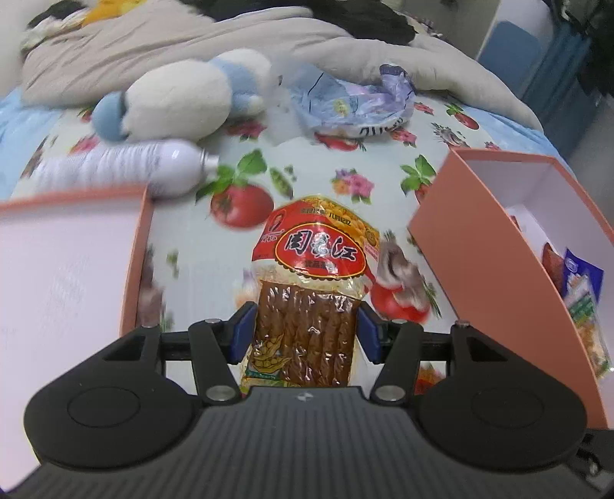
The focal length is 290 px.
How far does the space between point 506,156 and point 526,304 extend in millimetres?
197

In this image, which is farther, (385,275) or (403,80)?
(403,80)

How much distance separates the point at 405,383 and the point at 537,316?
0.638 feet

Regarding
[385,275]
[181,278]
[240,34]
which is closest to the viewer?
[181,278]

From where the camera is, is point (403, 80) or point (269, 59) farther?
point (403, 80)

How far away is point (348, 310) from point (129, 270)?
0.178 m

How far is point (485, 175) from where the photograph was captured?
0.974 ft

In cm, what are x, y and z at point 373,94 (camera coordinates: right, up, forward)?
(11.8, 25.7, 44.7)

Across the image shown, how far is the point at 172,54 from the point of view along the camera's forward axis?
37.2 cm

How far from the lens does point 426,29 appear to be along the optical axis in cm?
146.6

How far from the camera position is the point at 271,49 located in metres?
0.405

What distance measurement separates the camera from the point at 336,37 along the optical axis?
505 millimetres

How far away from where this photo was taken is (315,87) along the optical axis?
409 mm

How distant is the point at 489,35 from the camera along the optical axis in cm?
116.7

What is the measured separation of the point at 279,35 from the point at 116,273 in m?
0.477

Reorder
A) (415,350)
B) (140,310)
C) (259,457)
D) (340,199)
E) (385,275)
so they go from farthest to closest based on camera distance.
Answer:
(340,199) → (385,275) → (140,310) → (415,350) → (259,457)

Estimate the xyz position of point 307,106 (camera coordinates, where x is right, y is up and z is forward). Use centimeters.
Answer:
(0.1, 20.2, 39.9)

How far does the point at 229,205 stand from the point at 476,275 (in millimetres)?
260

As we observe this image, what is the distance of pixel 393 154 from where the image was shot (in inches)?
16.07

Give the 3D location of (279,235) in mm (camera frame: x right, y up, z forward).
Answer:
(-16, 4, 169)

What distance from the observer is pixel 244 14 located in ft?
1.617

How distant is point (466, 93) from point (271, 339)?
76.7cm

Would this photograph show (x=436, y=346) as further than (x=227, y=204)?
No
